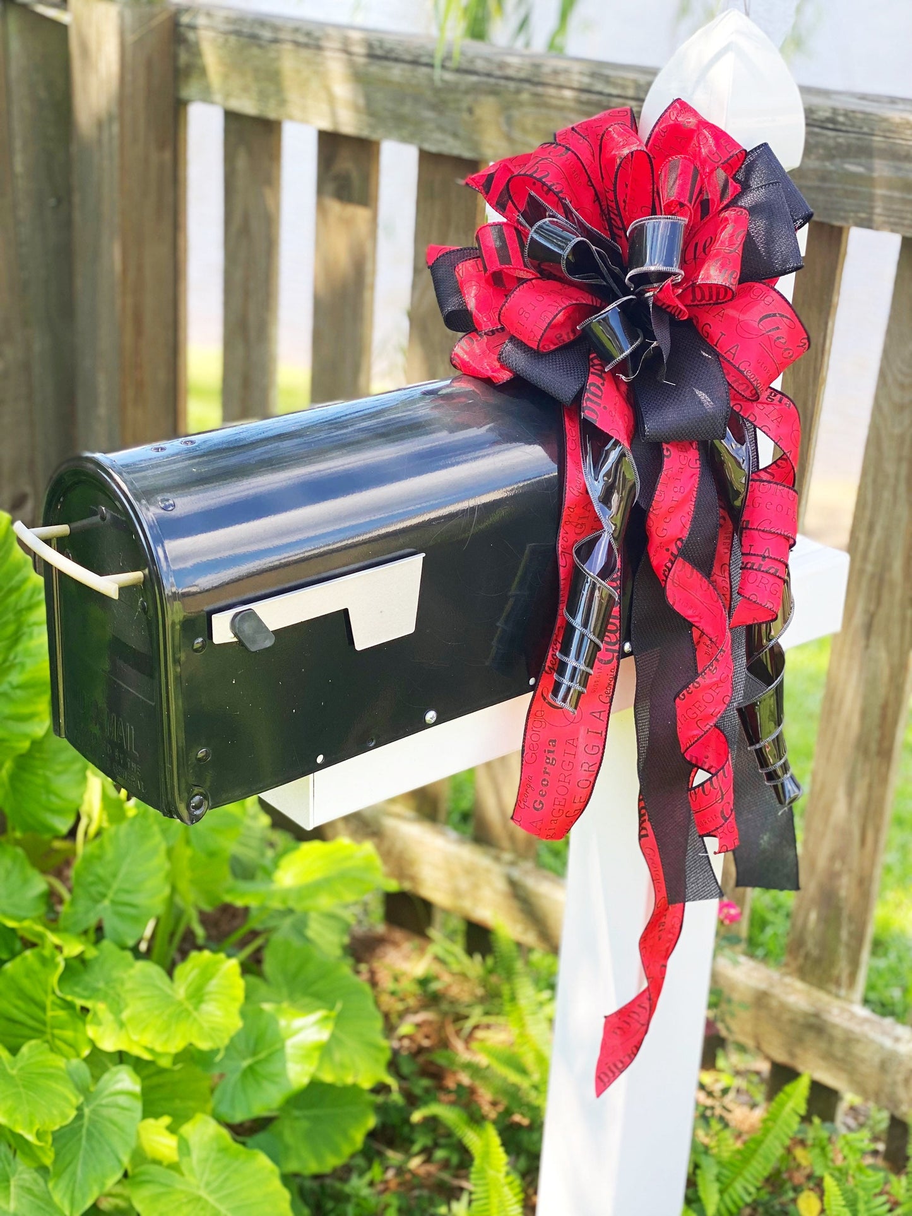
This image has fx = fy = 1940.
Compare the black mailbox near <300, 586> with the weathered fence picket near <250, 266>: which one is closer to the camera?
I'd say the black mailbox.
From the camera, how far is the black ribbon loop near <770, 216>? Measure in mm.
I'd say 1290 millimeters.
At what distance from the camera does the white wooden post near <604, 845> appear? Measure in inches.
I'd estimate 59.7 inches.
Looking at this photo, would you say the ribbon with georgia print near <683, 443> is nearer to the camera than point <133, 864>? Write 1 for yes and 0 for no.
1
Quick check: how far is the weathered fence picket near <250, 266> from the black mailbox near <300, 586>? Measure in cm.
~120.1 centimeters
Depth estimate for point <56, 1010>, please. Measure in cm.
Looks like 182.3 centimeters.
